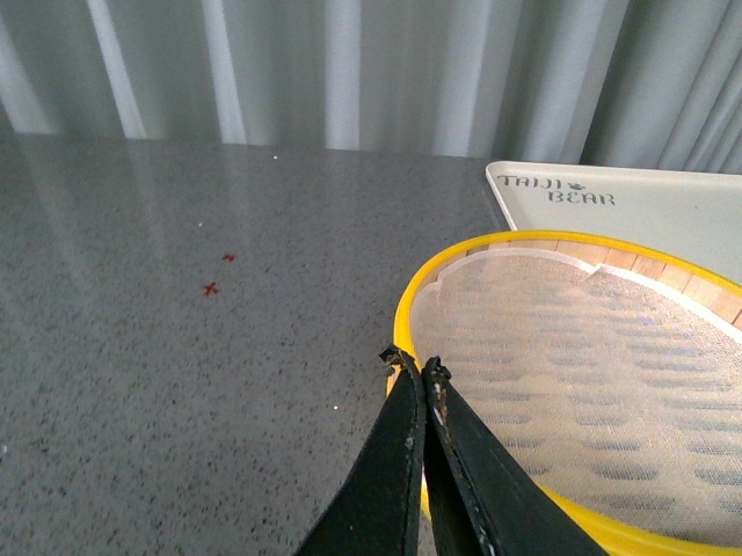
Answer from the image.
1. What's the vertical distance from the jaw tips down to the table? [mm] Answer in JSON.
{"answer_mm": 139}
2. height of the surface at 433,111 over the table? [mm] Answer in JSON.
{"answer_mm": 57}
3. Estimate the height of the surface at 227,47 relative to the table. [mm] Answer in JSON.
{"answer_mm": 130}
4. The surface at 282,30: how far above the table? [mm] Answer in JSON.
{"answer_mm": 149}
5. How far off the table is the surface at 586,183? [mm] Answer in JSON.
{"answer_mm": 0}
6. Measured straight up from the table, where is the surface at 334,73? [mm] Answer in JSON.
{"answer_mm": 103}
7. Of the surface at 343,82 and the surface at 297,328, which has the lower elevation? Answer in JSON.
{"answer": "surface at 297,328"}
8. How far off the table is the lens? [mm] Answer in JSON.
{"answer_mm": 214}
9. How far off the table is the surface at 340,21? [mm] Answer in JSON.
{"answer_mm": 164}
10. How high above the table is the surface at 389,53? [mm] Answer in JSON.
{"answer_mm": 129}
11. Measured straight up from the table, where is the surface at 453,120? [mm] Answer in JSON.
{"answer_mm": 49}
